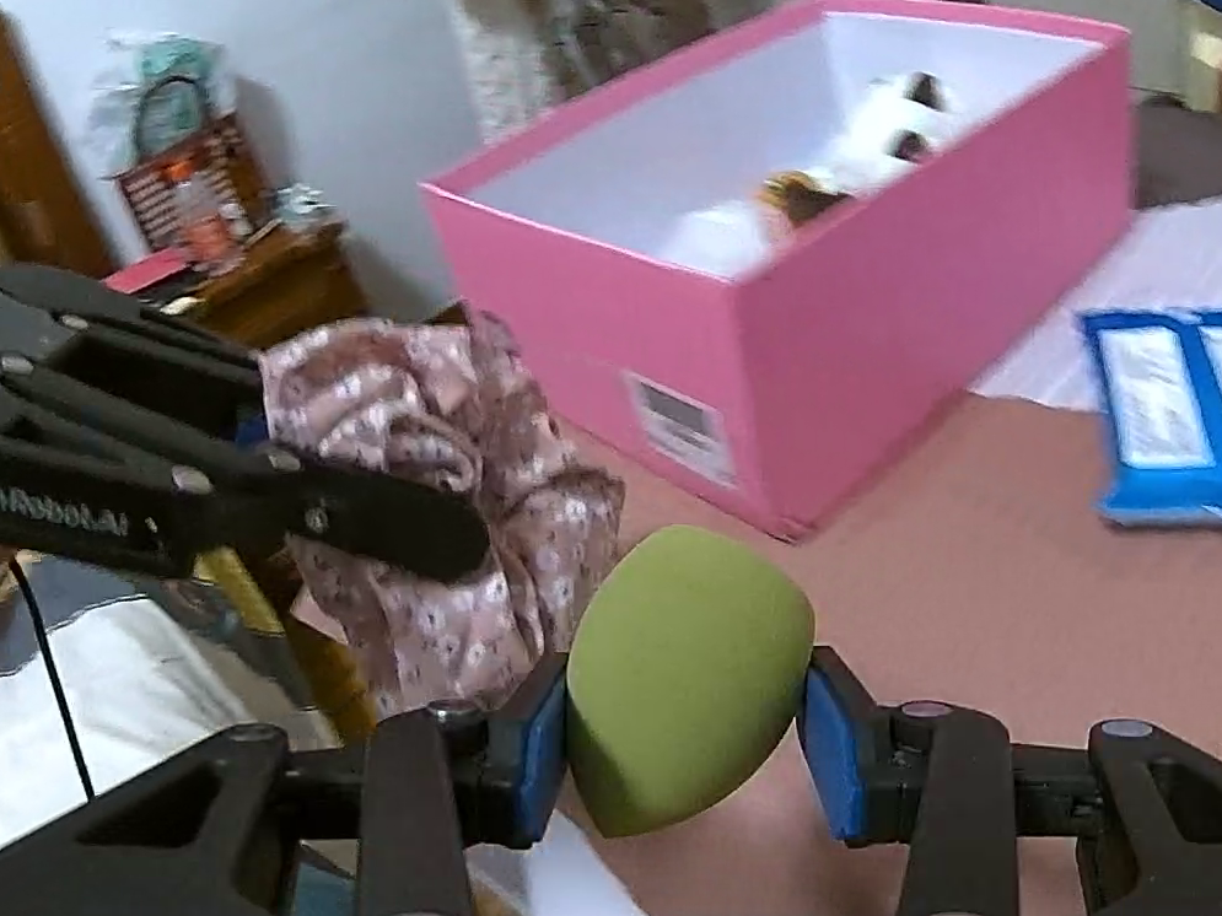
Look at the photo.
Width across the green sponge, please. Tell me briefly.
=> Something like 3.3 cm.
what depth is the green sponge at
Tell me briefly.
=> Roughly 12.7 cm from the viewpoint.
